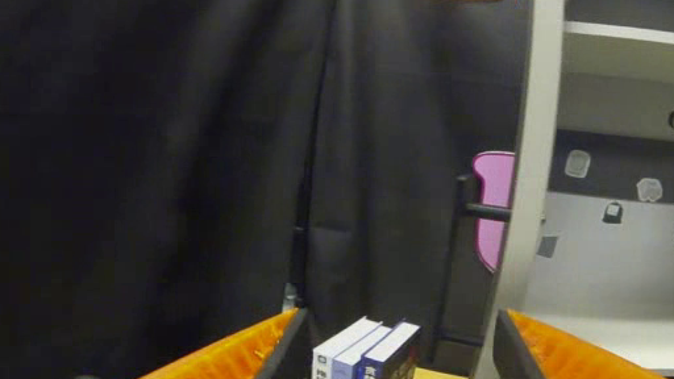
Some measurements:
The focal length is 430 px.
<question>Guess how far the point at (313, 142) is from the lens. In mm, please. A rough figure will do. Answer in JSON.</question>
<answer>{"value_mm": 802}</answer>
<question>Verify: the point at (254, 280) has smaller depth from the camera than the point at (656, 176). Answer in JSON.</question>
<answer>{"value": false}</answer>
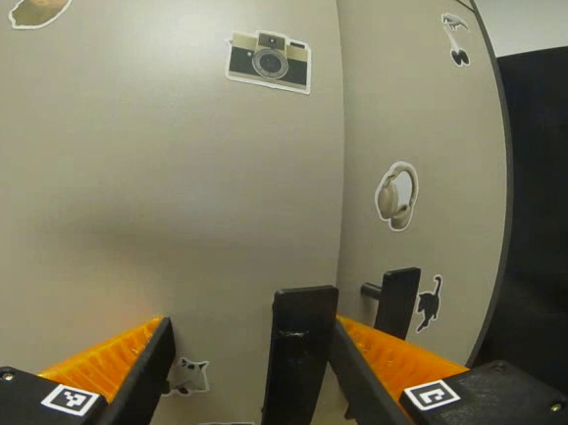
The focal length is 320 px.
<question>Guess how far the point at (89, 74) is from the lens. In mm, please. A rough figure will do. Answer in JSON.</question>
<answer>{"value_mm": 114}</answer>
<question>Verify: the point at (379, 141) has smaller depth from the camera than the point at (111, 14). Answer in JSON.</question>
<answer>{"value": false}</answer>
